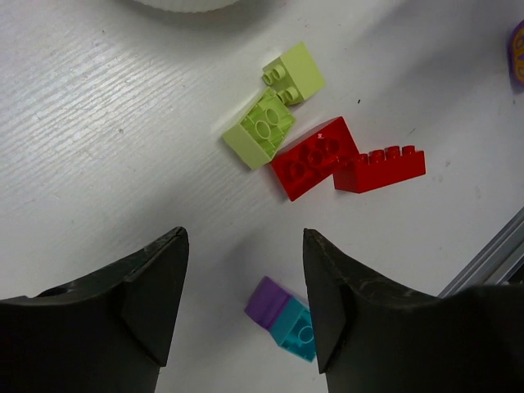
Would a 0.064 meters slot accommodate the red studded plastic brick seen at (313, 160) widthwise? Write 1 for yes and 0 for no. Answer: 1
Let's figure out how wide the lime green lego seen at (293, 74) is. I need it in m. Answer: I'd say 0.032 meters.
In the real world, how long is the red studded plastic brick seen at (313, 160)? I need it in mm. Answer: Best guess, 63 millimeters.
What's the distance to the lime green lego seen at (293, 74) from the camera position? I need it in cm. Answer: It's 20.2 centimeters away.
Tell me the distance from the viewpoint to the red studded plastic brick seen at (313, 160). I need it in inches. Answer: Depth: 9.0 inches.
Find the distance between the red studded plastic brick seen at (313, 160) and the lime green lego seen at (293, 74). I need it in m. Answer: approx 0.060 meters
